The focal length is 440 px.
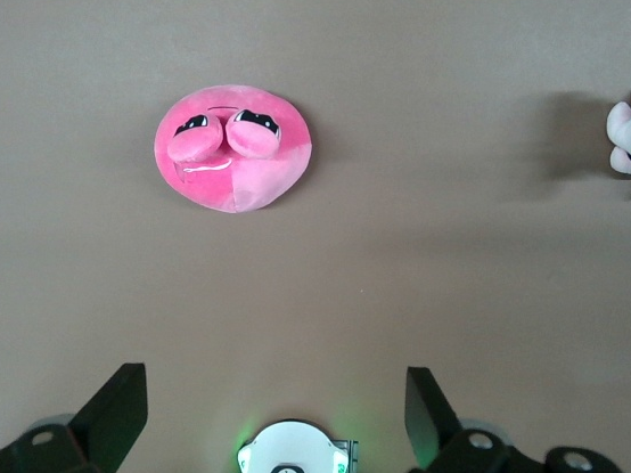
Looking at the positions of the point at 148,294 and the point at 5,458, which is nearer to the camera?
the point at 5,458

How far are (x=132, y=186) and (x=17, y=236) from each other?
0.664 ft

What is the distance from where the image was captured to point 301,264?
2.137 ft

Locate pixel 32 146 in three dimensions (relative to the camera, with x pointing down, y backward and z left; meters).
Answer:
(-0.129, -0.614, 0.405)

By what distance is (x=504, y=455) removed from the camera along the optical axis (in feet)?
0.34

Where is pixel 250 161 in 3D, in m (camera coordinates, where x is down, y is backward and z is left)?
(-0.082, -0.481, 0.072)

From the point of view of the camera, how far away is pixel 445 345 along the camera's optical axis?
2.232 feet

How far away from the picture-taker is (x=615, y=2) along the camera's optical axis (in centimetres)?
54.4

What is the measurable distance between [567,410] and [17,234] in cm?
89.2

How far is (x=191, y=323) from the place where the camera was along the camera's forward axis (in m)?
0.68

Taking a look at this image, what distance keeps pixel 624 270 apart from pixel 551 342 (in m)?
0.14

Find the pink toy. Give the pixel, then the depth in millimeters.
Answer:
(234, 148), 448 millimeters

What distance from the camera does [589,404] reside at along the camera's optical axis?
2.294 ft

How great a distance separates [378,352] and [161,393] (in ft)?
1.18

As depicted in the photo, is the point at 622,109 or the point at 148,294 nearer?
the point at 622,109

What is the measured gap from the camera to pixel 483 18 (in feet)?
1.82

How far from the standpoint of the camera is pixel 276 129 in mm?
457

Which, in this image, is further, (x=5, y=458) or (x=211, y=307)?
(x=211, y=307)
